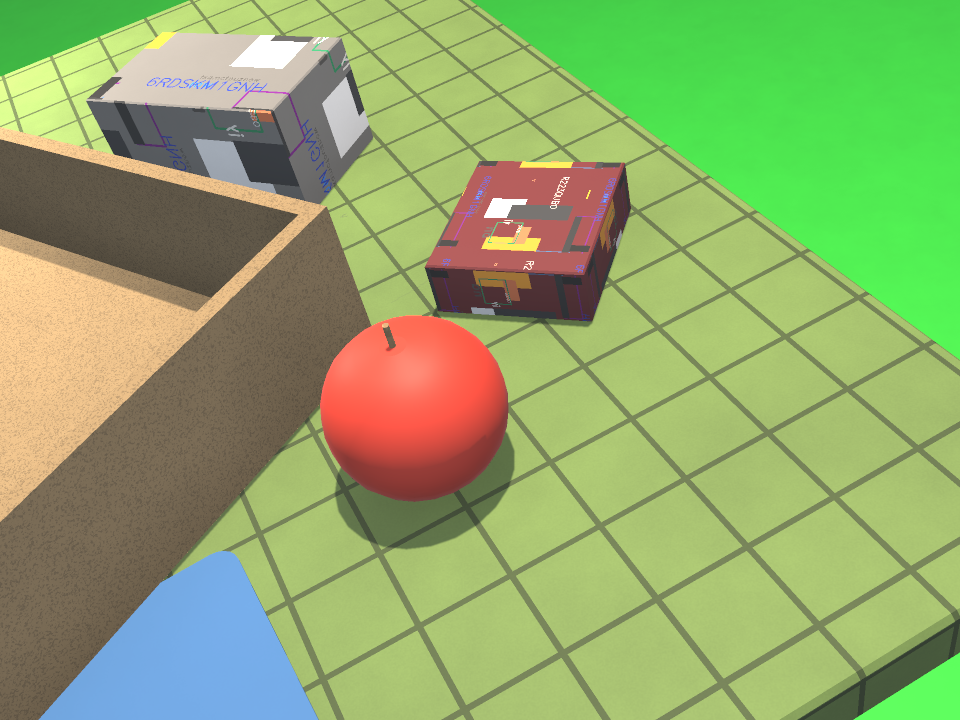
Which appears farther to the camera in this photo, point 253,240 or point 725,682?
point 253,240

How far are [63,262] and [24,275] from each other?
0.071 feet

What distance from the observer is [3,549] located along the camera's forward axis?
1.119ft

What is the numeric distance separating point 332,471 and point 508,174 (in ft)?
0.554

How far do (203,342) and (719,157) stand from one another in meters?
1.355

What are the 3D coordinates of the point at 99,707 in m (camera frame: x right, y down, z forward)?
(-0.132, 0.121, 0.370)

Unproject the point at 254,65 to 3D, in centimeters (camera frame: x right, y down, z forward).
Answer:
(-11.9, -15.5, 56.0)

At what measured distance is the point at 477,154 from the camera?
0.573 meters

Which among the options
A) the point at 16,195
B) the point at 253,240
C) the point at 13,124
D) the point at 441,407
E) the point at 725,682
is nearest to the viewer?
the point at 725,682

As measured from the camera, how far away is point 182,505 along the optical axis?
40.3 cm

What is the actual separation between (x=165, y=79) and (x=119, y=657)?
320 mm

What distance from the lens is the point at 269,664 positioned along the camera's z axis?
36.8 cm

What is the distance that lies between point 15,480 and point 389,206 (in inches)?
8.82

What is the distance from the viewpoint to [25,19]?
260.4 cm

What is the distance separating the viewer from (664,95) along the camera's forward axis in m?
1.780

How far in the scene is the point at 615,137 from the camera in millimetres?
558

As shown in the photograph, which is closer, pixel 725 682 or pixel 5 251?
pixel 725 682

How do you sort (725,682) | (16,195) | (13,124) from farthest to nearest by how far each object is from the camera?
(13,124) > (16,195) > (725,682)

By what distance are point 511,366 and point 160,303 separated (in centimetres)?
19.0

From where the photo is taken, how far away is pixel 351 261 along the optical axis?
1.732ft

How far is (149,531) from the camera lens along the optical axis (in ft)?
1.287

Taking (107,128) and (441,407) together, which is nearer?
(441,407)

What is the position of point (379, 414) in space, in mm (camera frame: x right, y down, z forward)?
(-35, 19, 367)
